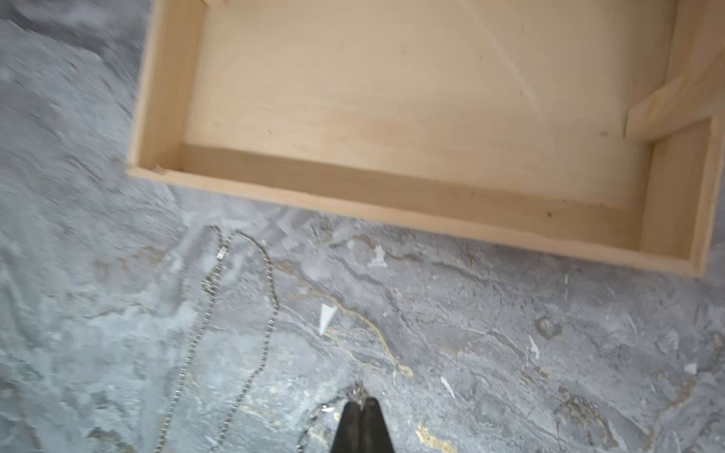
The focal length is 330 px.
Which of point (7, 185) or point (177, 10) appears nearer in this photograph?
point (177, 10)

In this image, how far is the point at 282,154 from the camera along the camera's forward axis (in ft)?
0.705

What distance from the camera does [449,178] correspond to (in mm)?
198

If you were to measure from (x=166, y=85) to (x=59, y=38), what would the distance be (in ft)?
0.415

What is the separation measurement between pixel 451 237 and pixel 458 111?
71 millimetres

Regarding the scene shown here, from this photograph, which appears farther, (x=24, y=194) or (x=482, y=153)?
(x=24, y=194)

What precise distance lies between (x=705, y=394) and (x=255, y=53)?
1.067 ft

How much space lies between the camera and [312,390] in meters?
0.207

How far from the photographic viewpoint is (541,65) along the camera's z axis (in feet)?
0.632

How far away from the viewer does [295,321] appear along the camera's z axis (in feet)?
0.693

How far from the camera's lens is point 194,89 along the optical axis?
0.744 feet

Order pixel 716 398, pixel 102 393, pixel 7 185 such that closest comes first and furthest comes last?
pixel 716 398, pixel 102 393, pixel 7 185

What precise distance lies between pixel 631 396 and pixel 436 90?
198 millimetres

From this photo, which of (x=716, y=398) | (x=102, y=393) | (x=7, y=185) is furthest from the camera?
(x=7, y=185)

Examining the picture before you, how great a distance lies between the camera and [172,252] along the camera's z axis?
0.747 ft

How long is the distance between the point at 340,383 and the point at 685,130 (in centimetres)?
22.6

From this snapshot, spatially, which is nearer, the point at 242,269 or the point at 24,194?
the point at 242,269

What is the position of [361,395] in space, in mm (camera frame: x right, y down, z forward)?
(-1, 99, 202)

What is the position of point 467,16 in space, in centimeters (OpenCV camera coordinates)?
(6.4, -11.9, 20.0)

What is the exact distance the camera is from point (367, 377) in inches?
7.97

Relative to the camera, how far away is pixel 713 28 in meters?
0.157

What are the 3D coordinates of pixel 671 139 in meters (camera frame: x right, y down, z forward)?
(0.161, -0.042, 0.169)

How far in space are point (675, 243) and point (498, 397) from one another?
11.7cm
